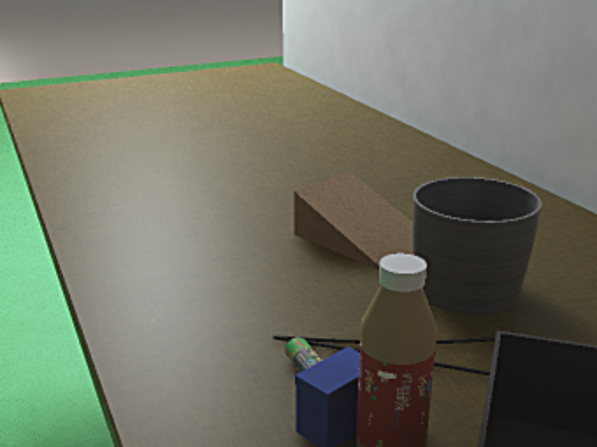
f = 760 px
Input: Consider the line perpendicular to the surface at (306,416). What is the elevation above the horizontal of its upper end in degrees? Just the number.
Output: 0
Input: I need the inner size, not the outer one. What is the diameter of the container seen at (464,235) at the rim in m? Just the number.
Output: 0.115
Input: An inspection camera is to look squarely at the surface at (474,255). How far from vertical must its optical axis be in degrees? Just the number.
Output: 86
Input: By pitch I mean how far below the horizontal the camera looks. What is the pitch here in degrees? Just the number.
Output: 23
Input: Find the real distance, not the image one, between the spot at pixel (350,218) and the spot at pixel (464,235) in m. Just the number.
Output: 0.202
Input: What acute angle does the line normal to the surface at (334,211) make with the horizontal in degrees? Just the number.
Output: 69
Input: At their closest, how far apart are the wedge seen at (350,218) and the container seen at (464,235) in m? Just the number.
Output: 0.028
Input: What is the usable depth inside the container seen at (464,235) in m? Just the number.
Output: 0.094
